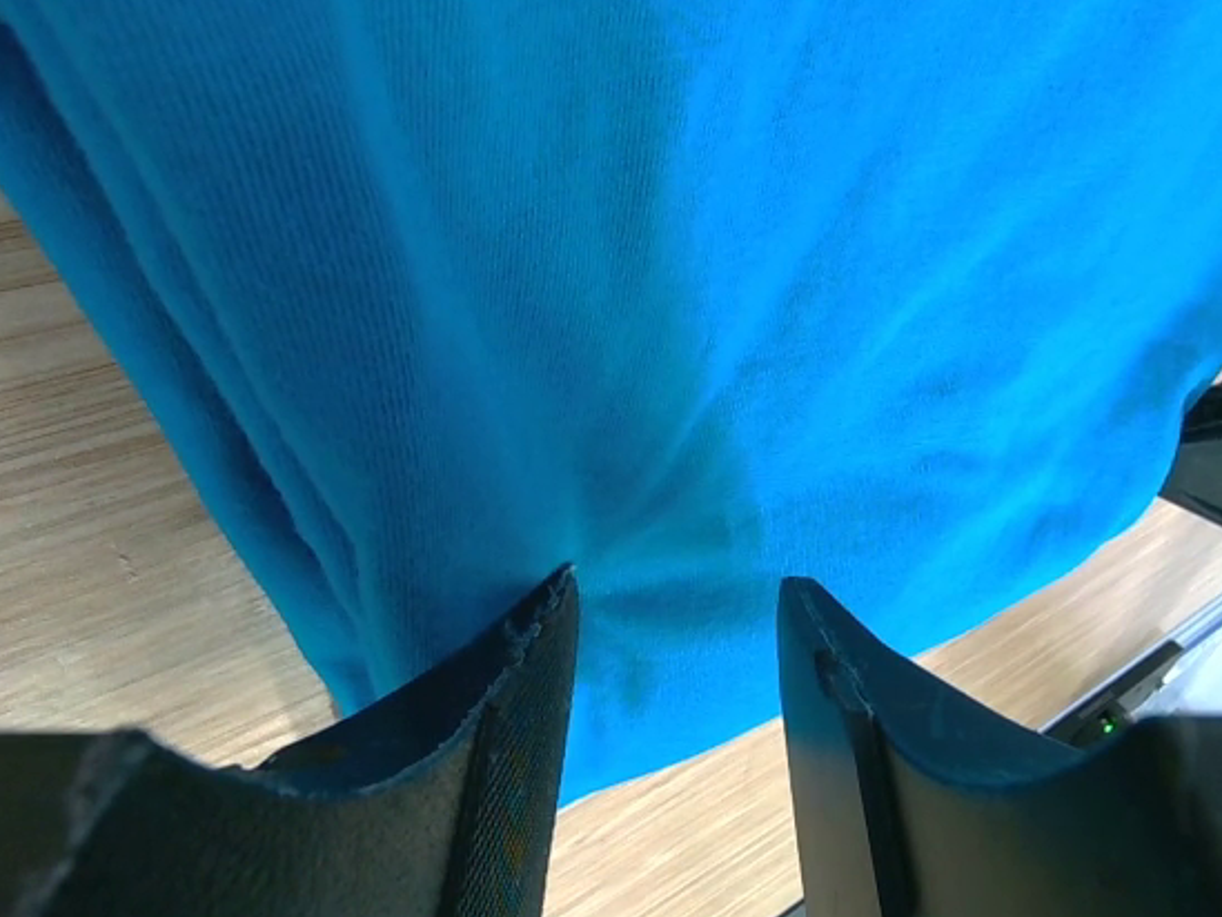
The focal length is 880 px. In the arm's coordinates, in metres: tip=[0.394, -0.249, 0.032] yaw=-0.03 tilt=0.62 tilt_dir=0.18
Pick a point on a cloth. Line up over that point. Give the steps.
Cloth: at (691, 268)
Where the gripper would land: (679, 578)
Gap right in the picture ≈ 0.004 m
Gap up in the picture ≈ 0.056 m
Picture right, in the arm's axes = (cos(yaw), sin(yaw)) = (cos(-0.03), sin(-0.03)) = (1.000, -0.030)
Picture up, in the arm's axes = (-sin(yaw), cos(yaw)) = (0.030, 1.000)
Move = gap right × picture right + gap up × picture up = 0.004 × (1.000, -0.030) + 0.056 × (0.030, 1.000) = (0.006, 0.056) m
Goal = tip + move = (0.394, -0.249) + (0.006, 0.056) = (0.400, -0.193) m
Distance to move = √(0.006² + 0.056²) = 0.056 m
Lined up to begin with (within 0.02 m)? 0.056 ≥ 0.02, so no
